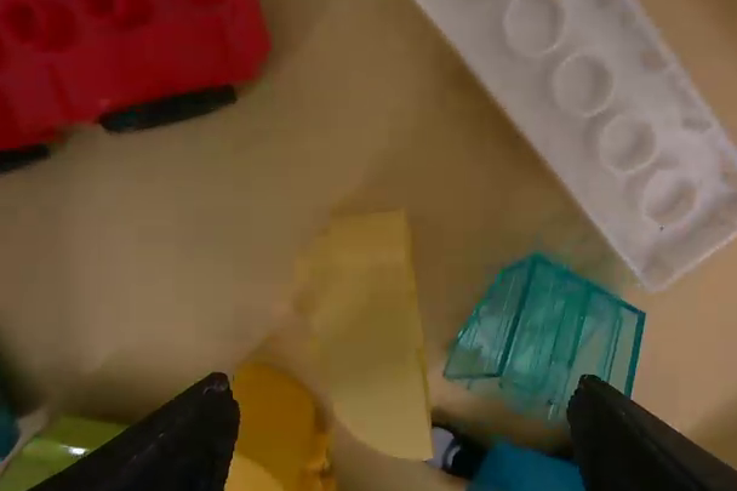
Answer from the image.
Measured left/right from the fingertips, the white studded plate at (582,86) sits 1.5 inches right.
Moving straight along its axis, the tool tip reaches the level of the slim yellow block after 0.2 inches.
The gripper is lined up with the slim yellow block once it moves 0.2 inches left and 0.4 inches up.
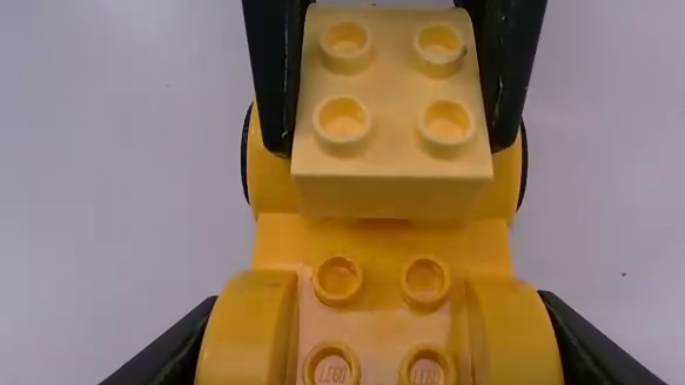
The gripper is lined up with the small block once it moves 0.1 inches right and 1.6 inches up.
